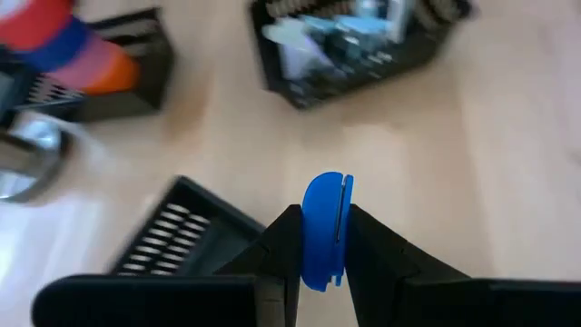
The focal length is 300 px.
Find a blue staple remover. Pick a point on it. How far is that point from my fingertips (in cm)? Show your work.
Where the fingertips would meet: at (320, 218), depth ≈ 11.0 cm
Blue staple remover: at (324, 230), depth ≈ 9.4 cm
Forward = object depth - fingertip depth = 9.4 - 11.0 = -1.6 cm
Right of the fingertips ≈ 0.0 cm
Down from the fingertips ≈ 0.1 cm
Total distance = sqrt(forward^2 + right^2 + down^2) = sqrt((-1.6)^2 + 0.0^2 + 0.1^2) = 1.6 cm
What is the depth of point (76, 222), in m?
0.290
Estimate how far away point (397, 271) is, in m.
0.060
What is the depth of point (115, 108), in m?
0.311
